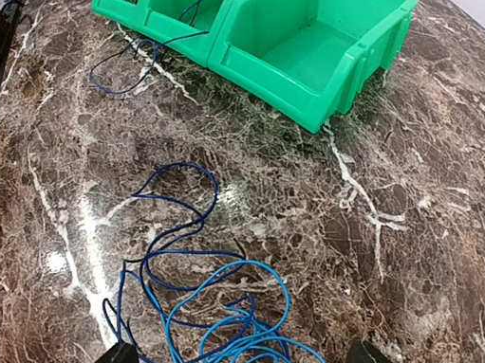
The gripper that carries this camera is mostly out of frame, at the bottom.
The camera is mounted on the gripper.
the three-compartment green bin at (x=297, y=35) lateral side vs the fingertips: Right.
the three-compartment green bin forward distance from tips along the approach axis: 31.6 cm.
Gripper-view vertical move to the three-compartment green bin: Up.
